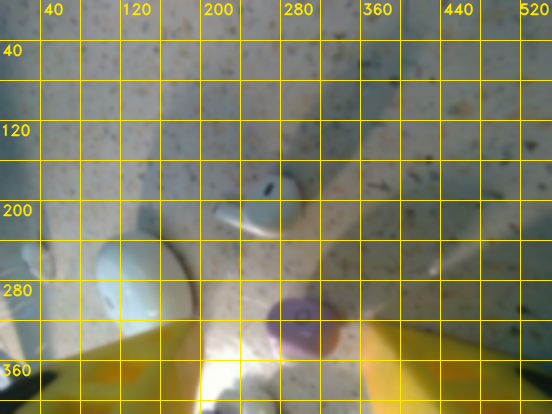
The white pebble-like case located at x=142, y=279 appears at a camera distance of 12.3 cm.
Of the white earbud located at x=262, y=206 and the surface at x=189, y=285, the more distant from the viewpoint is the surface at x=189, y=285.
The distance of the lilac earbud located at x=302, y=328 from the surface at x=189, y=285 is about 5.9 cm.
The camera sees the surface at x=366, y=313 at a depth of 9.0 cm.
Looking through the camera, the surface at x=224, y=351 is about 13.7 cm away.
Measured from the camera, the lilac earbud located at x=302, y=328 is 8.9 cm away.
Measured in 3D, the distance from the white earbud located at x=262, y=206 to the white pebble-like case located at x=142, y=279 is 6.4 cm.
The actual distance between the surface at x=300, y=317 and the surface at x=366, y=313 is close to 1.8 cm.
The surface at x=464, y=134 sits 6.4 cm from the camera.
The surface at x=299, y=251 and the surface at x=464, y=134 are 5.2 cm apart.
